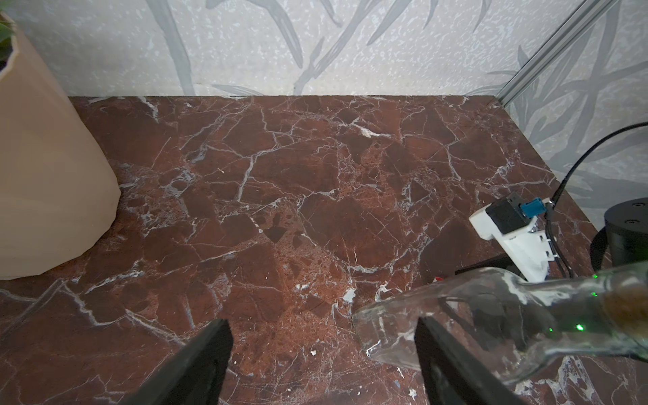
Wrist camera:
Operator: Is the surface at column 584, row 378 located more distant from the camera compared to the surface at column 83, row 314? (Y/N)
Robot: Y.
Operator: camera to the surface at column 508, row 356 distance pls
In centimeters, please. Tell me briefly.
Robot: Roughly 14.0 centimetres from the viewpoint.
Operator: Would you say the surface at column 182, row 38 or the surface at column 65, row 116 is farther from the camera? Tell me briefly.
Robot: The surface at column 182, row 38 is farther.
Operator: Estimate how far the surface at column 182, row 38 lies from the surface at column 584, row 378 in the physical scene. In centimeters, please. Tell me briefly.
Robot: Best guess: 76.2 centimetres.
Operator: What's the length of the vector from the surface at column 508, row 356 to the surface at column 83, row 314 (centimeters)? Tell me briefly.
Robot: The distance is about 38.5 centimetres.
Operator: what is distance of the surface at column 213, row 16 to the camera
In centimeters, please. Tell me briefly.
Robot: It's roughly 34.1 centimetres from the lens.
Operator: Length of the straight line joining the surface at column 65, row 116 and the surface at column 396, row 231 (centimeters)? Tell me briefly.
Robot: Around 40.2 centimetres, point to point.
